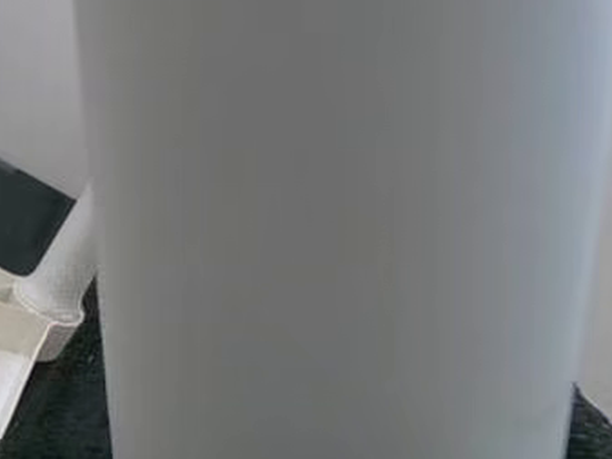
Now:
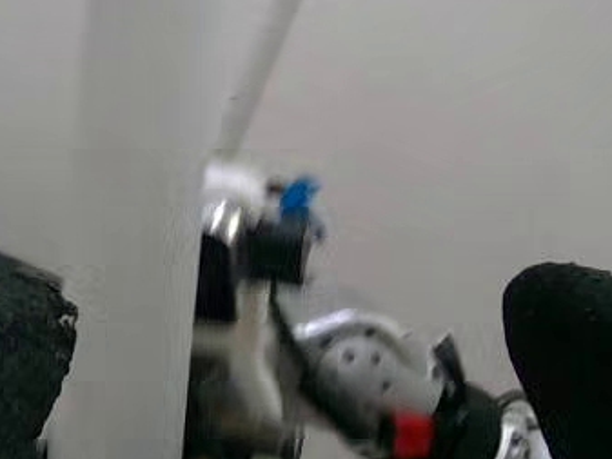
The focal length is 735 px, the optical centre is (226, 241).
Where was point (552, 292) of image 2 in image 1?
on the gripper
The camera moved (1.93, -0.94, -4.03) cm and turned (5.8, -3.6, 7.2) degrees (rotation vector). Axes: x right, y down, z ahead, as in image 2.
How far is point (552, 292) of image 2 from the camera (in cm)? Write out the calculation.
Match in image 1: it moves with the camera, so can't triangulate
Depth ≈ 9.0 cm
